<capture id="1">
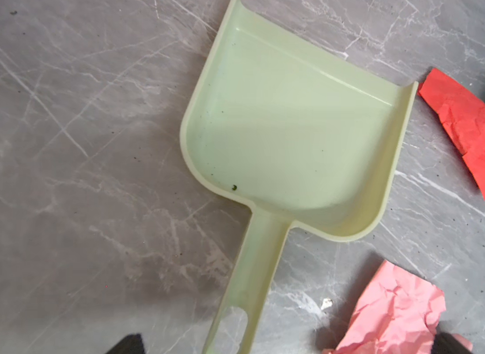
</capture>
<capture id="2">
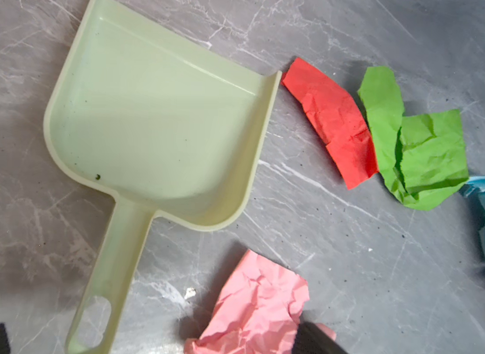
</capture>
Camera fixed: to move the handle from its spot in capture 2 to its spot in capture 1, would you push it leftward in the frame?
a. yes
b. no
b
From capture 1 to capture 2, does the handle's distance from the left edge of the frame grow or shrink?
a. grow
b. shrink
b
